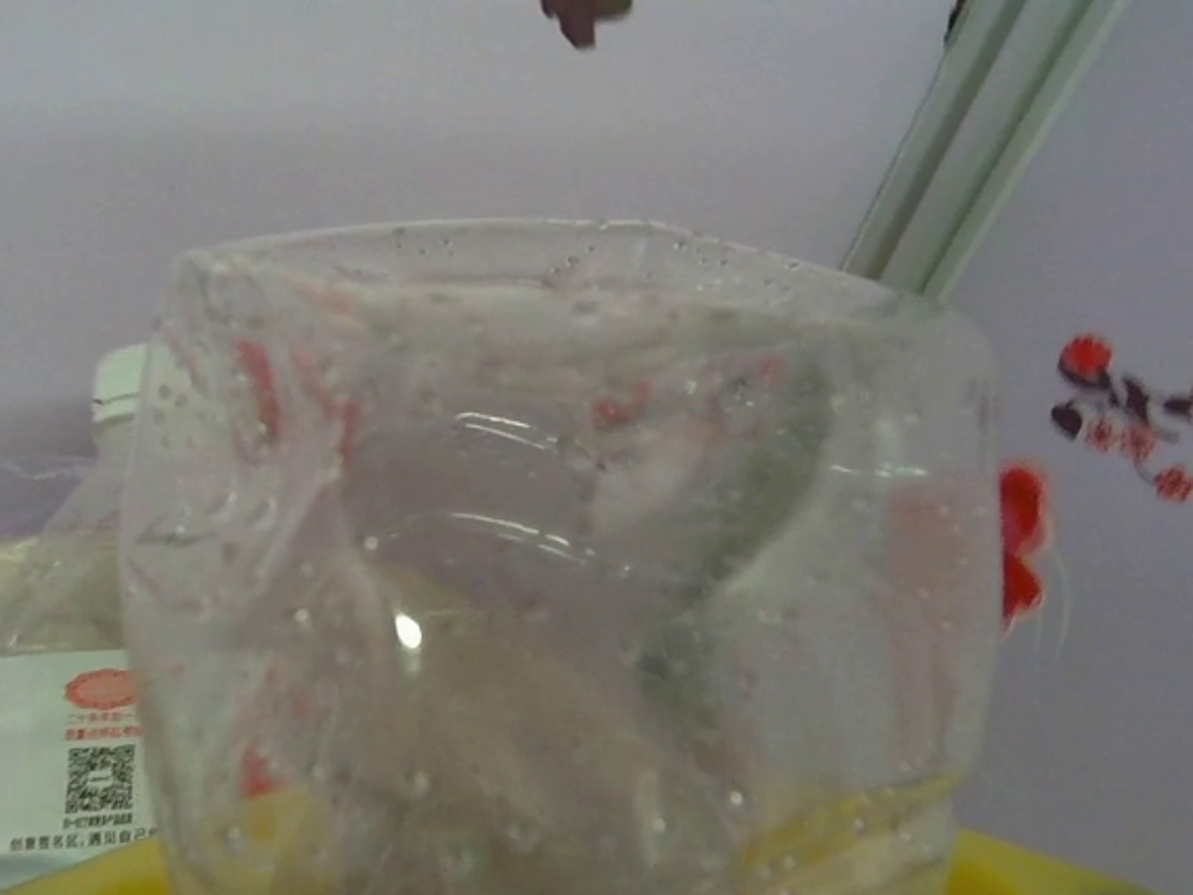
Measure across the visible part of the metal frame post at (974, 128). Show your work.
Actual span: about 4.6 cm
Opposite edges: (924, 100), (1027, 159)
Apparent span = sqrt((1027 - 924)^2 + (159 - 100)^2) = 119 px
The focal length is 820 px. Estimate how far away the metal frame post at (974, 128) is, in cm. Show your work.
Distance from the camera = focal length * actual span / apparent span = 820 * 4.6 / 119 = 31.7 cm
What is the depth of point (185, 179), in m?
0.261
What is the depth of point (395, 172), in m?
0.282
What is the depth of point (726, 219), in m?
0.339
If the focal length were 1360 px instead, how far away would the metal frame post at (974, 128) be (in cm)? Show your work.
Distance from the camera = focal length * actual span / apparent span = 1360 * 4.6 / 119 = 52.6 cm
